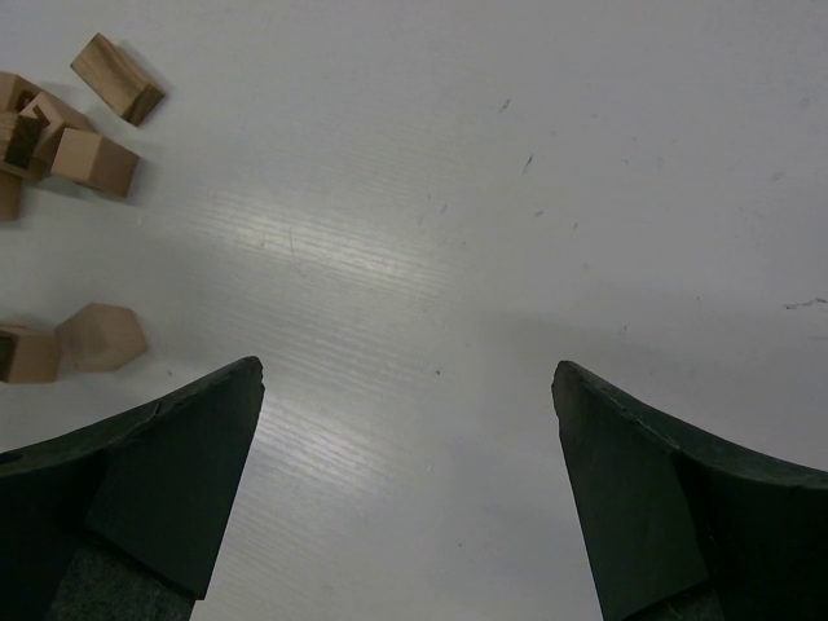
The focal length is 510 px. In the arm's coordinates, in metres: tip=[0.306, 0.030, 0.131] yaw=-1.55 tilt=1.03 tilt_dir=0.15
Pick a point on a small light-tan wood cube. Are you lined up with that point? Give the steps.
Small light-tan wood cube: at (101, 337)
Spot straight below the gripper: (465, 375)
Gap right in the image: about -0.201 m
Gap up in the image: about 0.021 m
Image right, in the arm's axes = (cos(yaw), sin(yaw)) = (cos(-1.55), sin(-1.55)) = (0.021, -1.000)
Image up, in the arm's axes = (-sin(yaw), cos(yaw)) = (1.000, 0.021)
Move = gap right * image right + gap up * image up = -0.201 * (0.021, -1.000) + 0.021 * (1.000, 0.021) = (0.017, 0.201) m
Target = tip + move = (0.306, 0.030) + (0.017, 0.201) = (0.323, 0.231) m
Distance to move = sqrt(0.017^2 + 0.201^2) = 0.202 m
Lined up (within 0.02 m)? 0.202 >= 0.02, so no
